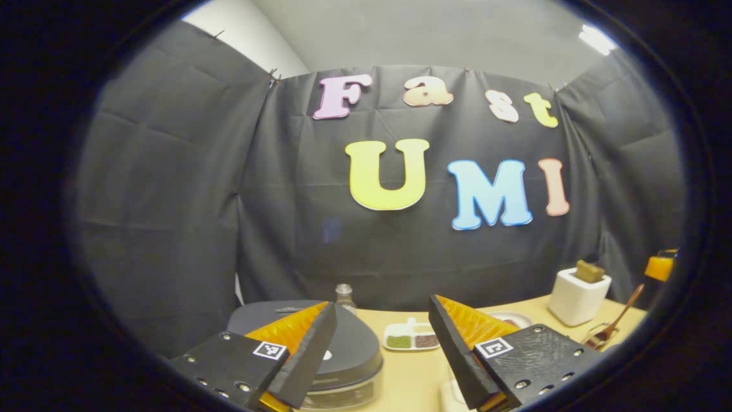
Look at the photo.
Can you tell me which is farther away, the spot at (400, 49) or the spot at (262, 118)? Answer in a sentence.
Answer:
It's the spot at (400, 49).
Is the camera closer to the spot at (224, 287) than to the spot at (254, 167)?
Answer:
Yes
Is distance camera to the spot at (343, 143) smaller than 110 centimeters?
Answer:
Yes
Between the spot at (294, 327) and the spot at (549, 225), which is further from where the shot was taken? Answer in a sentence.
Answer:
The spot at (549, 225) is more distant.
